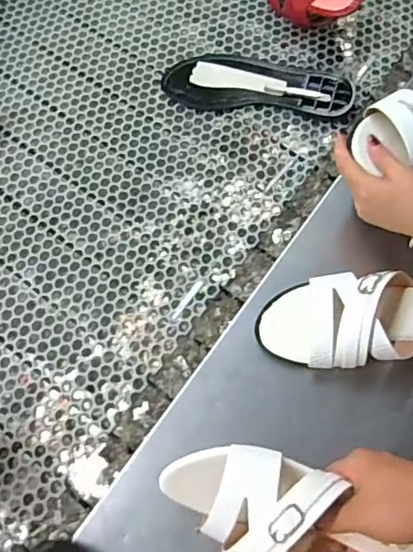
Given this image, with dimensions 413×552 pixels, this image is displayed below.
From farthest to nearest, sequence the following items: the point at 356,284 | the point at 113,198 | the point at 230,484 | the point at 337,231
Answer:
the point at 113,198 > the point at 337,231 > the point at 356,284 > the point at 230,484

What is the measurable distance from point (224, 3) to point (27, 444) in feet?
2.08

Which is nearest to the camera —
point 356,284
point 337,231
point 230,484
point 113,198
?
point 230,484

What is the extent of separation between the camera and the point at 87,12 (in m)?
0.79

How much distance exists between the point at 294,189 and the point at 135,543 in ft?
1.39

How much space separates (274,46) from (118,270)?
38.2cm

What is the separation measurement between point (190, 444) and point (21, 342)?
9.09 inches

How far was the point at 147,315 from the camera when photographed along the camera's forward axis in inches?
25.95

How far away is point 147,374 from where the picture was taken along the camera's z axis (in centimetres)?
63.9

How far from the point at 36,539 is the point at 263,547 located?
249 mm

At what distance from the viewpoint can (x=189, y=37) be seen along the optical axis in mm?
769

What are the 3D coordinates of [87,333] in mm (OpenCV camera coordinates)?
(-136, 65, 661)

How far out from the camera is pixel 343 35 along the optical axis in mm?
748

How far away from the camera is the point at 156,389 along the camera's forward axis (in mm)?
634

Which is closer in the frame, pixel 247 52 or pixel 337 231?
pixel 337 231

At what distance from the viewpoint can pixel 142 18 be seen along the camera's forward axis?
30.86 inches

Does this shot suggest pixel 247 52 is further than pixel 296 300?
Yes

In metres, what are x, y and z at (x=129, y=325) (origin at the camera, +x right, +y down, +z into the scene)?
(-0.088, 0.056, 0.658)

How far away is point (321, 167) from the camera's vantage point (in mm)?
691

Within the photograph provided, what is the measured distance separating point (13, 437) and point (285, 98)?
0.52 meters

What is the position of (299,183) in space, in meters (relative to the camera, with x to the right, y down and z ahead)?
(0.118, -0.118, 0.690)

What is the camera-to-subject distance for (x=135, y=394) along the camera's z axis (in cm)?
63.4
